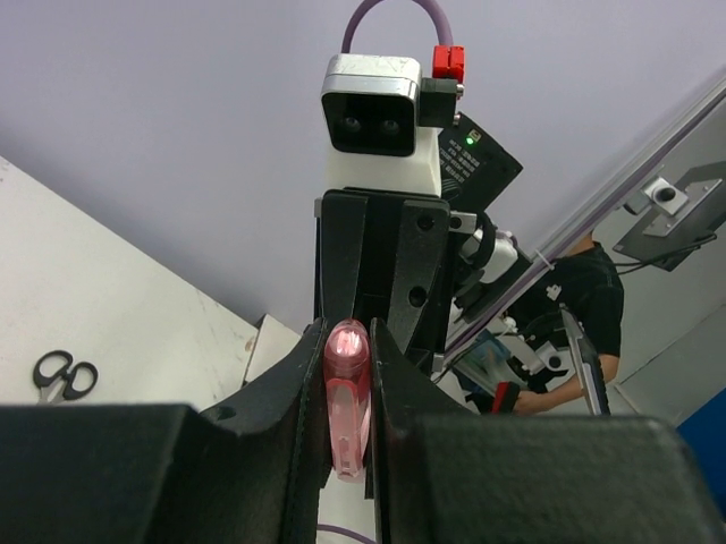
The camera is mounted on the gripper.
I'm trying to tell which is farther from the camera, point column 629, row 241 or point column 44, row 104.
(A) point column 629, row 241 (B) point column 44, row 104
A
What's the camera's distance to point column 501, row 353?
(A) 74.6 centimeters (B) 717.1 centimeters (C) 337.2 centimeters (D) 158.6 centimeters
D
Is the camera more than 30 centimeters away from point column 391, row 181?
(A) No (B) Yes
A
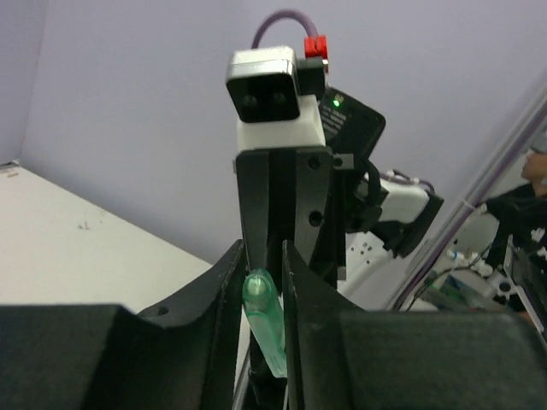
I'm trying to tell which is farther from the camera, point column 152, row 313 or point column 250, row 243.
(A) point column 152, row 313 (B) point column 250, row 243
B
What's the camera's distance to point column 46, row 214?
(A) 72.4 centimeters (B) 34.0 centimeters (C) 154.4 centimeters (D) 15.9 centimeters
A
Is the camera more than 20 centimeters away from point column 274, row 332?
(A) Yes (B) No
B
